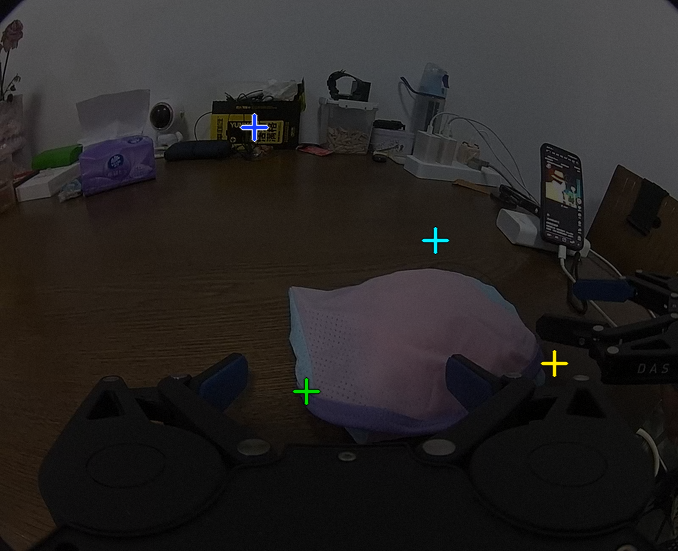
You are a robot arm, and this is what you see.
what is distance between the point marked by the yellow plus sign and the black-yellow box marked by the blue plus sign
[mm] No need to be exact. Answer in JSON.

{"answer_mm": 655}

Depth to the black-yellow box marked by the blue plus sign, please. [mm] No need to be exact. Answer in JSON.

{"answer_mm": 595}

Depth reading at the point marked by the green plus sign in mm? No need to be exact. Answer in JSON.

{"answer_mm": 155}

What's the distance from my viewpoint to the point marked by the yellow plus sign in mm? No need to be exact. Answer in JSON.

{"answer_mm": 208}

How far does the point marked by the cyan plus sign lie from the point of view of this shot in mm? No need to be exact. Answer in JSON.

{"answer_mm": 355}

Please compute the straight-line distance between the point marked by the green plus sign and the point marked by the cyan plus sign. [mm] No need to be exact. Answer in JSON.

{"answer_mm": 257}

